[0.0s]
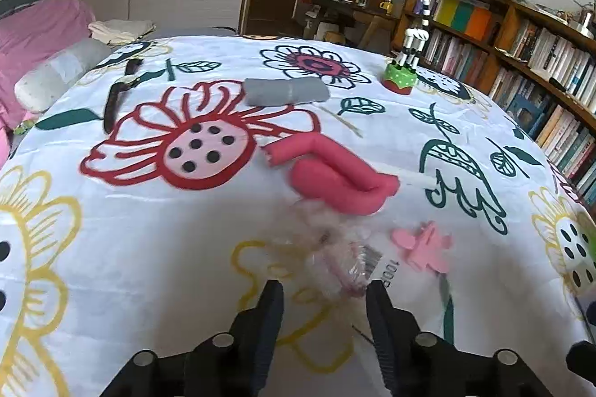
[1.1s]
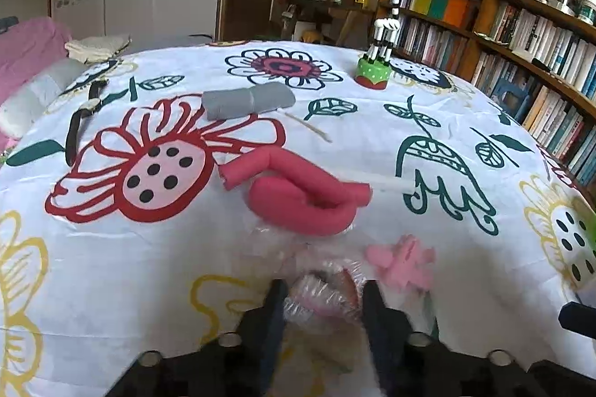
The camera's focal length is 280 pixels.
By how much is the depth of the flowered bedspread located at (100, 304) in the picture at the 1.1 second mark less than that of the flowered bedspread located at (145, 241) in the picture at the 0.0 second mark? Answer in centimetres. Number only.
2.7
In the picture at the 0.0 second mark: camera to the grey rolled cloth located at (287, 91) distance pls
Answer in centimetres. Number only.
23.6
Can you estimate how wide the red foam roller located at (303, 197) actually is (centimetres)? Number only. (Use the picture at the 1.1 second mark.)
4.3
